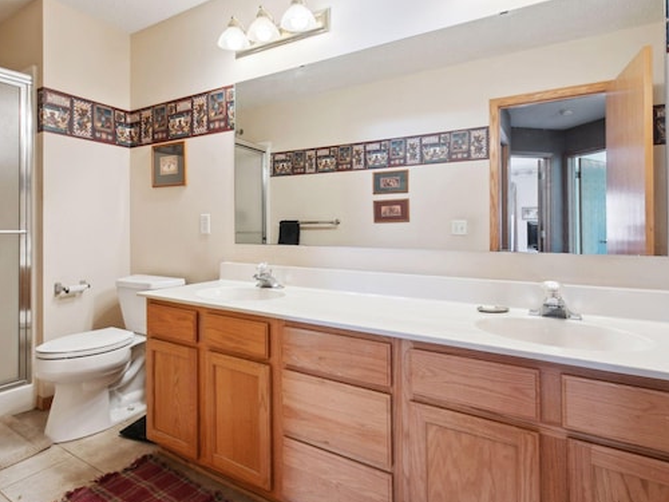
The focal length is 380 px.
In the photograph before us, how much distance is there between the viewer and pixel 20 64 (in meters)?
2.15

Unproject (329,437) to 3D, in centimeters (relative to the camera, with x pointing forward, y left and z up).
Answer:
(126, 2, -60)

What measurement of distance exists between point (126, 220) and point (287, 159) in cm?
135

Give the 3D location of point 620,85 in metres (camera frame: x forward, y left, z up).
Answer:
(1.35, -0.94, 0.55)

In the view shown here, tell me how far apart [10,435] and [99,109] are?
6.42 ft

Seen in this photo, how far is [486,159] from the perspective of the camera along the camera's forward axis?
1.53 metres

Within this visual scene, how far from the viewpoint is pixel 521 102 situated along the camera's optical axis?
1.47 meters

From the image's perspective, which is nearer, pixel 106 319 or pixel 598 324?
pixel 598 324

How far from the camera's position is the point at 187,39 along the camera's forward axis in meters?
2.23

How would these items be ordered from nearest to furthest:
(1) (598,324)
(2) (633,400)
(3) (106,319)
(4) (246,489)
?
1. (2) (633,400)
2. (1) (598,324)
3. (4) (246,489)
4. (3) (106,319)

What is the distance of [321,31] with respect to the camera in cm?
180

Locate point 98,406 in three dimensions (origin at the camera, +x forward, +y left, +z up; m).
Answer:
(1.95, 1.28, -0.84)

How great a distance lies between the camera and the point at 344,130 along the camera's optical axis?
1794 millimetres

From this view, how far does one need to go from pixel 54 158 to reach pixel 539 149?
2.51 metres

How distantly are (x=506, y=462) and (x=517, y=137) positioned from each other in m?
1.09

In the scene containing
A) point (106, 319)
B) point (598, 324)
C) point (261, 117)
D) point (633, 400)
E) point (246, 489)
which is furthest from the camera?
point (106, 319)

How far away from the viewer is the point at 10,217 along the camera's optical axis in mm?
2046

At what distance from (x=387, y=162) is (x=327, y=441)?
3.71 ft

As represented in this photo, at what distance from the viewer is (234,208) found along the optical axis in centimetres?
211

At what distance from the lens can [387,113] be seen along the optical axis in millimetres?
1699

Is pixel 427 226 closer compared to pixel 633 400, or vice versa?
pixel 633 400

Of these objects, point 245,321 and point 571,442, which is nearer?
point 571,442

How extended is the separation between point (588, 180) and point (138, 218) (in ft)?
8.14
